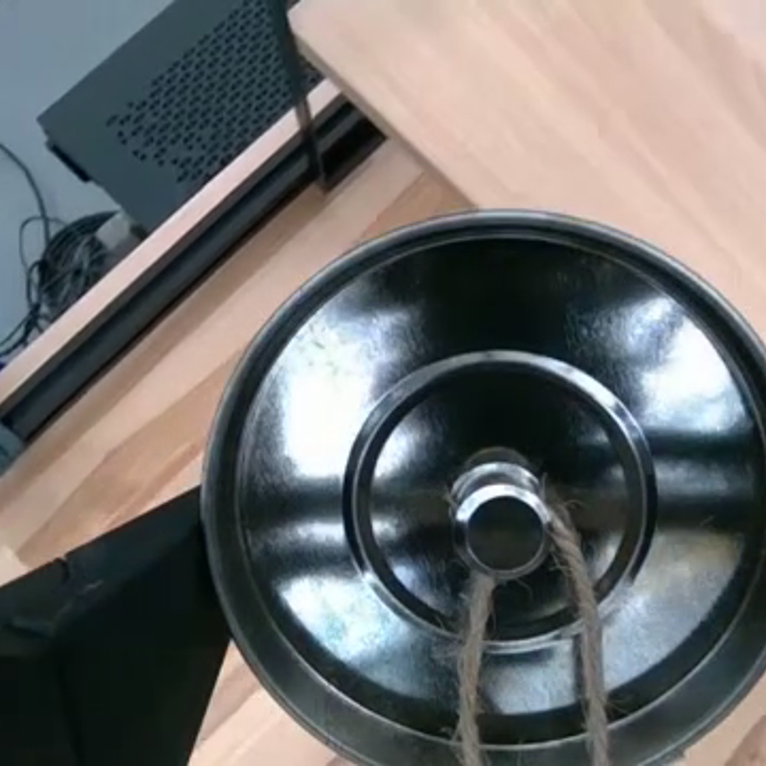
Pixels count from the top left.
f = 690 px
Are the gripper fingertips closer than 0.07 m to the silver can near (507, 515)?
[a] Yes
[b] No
a
